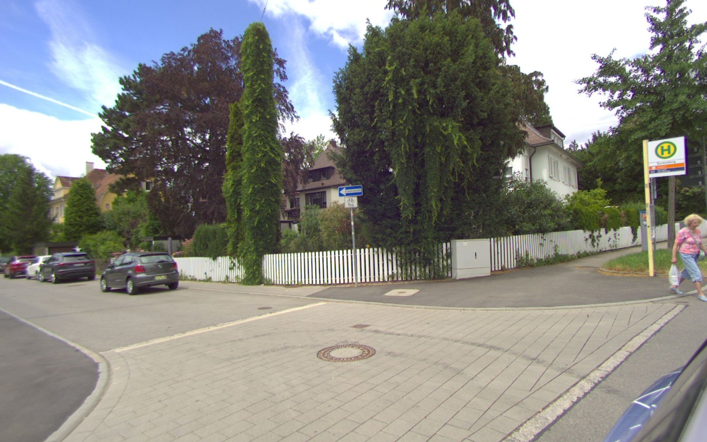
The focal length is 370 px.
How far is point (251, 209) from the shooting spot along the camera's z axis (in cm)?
1315

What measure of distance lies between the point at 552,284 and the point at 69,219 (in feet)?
170

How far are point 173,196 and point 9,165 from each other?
47307 mm

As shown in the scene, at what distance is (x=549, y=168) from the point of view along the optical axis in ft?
82.9

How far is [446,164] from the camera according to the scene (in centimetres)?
1031

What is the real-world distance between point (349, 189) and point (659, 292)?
7551 mm

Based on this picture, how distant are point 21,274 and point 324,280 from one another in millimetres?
27950

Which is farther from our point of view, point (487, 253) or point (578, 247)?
point (578, 247)

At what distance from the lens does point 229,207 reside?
1405 centimetres

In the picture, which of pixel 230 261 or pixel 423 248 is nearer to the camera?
pixel 423 248

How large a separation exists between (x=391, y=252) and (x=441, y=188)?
2397 mm

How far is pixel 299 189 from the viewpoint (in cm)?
3773

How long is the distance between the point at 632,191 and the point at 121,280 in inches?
1576

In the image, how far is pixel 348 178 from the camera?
11.6 meters

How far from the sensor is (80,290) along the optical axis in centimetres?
1525

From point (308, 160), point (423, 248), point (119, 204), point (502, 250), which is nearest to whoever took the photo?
point (423, 248)

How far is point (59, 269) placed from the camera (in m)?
19.9

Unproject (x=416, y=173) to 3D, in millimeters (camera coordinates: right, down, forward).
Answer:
(1800, -1321, 10626)

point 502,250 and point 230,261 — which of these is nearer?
point 502,250

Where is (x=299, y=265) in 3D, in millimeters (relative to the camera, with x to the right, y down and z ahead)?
(-1819, 1432, 12371)

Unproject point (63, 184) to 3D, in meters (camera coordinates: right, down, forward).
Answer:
(-43.03, -5.23, 54.40)

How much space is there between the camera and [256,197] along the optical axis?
13007mm

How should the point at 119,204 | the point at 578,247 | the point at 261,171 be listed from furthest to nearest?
1. the point at 119,204
2. the point at 578,247
3. the point at 261,171
